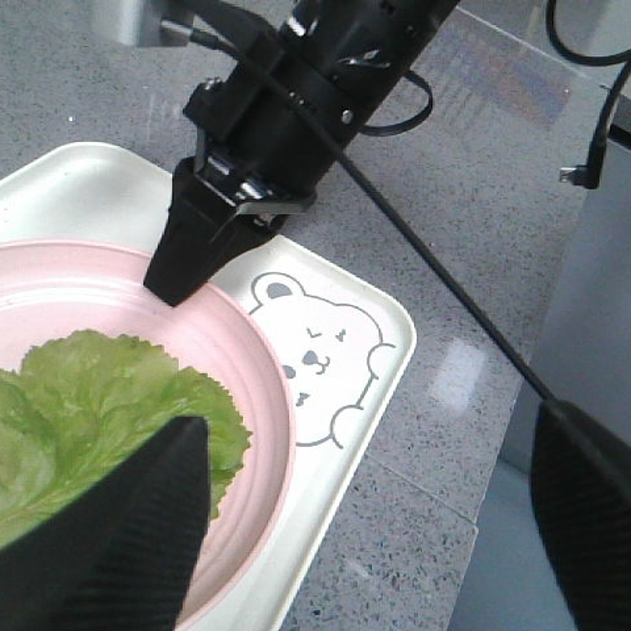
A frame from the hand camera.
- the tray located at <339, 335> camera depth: 40 centimetres.
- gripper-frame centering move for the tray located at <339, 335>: Move 1 centimetre to the left and 10 centimetres down.
